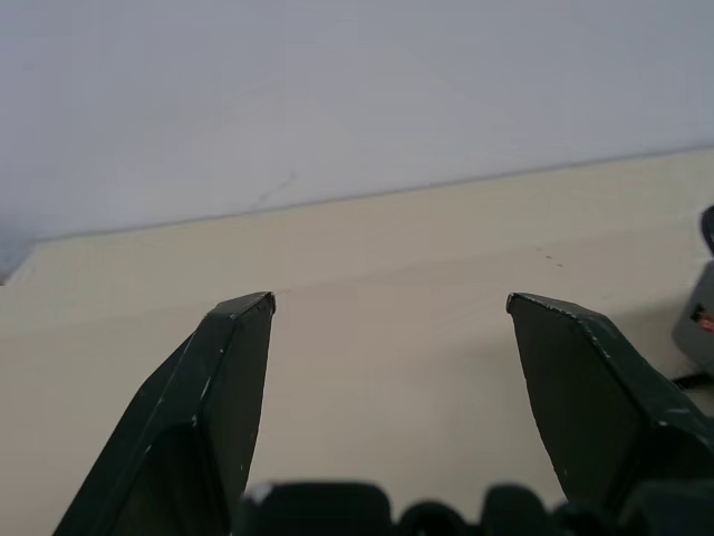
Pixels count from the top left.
Q: camera to point x=263, y=171 distance pls
Answer in centimeters.
A: 52.9 cm
Q: Estimate the distance from the camera to point x=15, y=262. Answer in centimeters.
A: 49.3 cm
Q: the depth at point x=48, y=243? Answer in centimeters.
A: 53.0 cm
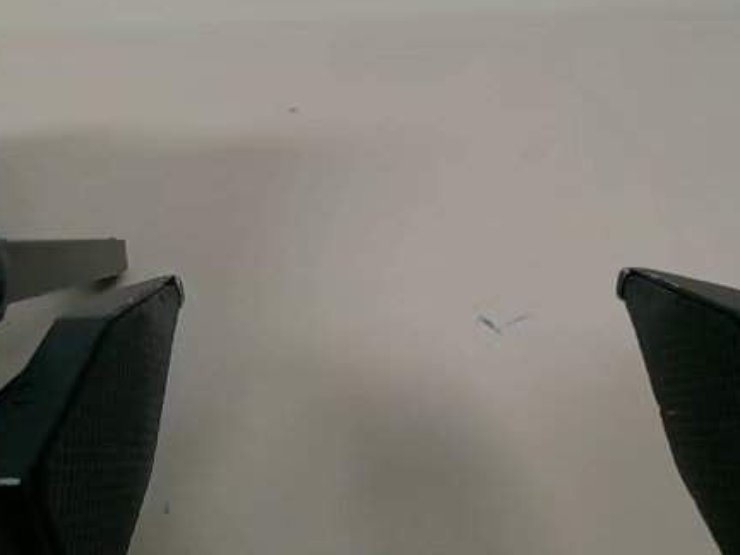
Q: camera to point x=403, y=442 distance pls
Answer in centimeters.
A: 14.0 cm
Q: Estimate the distance from the camera to point x=76, y=533. Answer in centimeters.
A: 6.5 cm
Q: the depth at point x=718, y=338? Answer in centimeters.
A: 8.1 cm
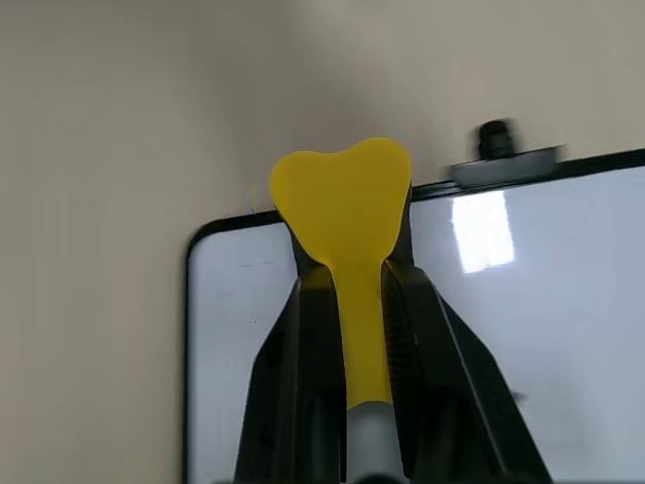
Q: camera to point x=594, y=427 distance pls
Answer in centimeters.
A: 10.5 cm
Q: Estimate the distance from the camera to point x=517, y=184. Answer in centimeters.
A: 12.3 cm
Q: the depth at point x=464, y=183? Answer in centimeters.
A: 12.4 cm
